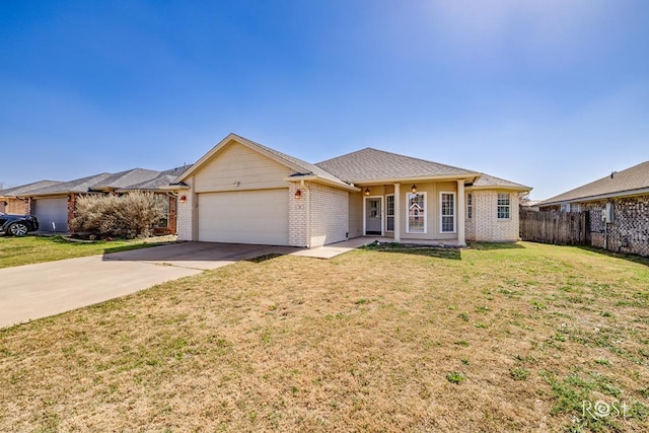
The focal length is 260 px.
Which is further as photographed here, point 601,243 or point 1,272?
point 601,243

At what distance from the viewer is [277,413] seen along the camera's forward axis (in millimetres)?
2000

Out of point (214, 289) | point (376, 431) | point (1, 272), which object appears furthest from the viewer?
point (1, 272)

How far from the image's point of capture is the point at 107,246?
35.4 feet

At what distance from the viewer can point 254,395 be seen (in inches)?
86.5

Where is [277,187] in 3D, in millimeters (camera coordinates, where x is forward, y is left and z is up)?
(10445, 1865, 1163)

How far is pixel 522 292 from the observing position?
16.5 ft

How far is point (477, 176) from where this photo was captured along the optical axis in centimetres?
1089

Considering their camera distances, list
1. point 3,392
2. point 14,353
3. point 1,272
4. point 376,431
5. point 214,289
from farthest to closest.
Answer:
point 1,272, point 214,289, point 14,353, point 3,392, point 376,431

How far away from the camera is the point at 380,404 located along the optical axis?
2.09 metres

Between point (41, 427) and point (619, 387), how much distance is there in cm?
454

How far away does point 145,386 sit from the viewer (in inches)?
90.7

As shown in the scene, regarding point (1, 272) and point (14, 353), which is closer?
point (14, 353)

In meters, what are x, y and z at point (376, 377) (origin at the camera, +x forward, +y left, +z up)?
(2.45, -0.48, -1.49)

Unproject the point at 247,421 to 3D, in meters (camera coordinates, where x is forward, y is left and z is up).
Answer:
(1.91, 0.55, -1.48)

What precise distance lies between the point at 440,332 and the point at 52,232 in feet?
81.3

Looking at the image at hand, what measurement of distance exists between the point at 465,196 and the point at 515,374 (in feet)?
41.0

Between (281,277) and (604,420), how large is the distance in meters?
5.11

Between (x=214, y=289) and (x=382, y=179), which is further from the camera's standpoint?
(x=382, y=179)

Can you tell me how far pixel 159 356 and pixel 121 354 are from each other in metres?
0.44

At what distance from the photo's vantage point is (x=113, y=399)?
84.8 inches

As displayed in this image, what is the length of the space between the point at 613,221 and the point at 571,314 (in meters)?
12.1

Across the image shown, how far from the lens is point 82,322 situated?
3.60 m
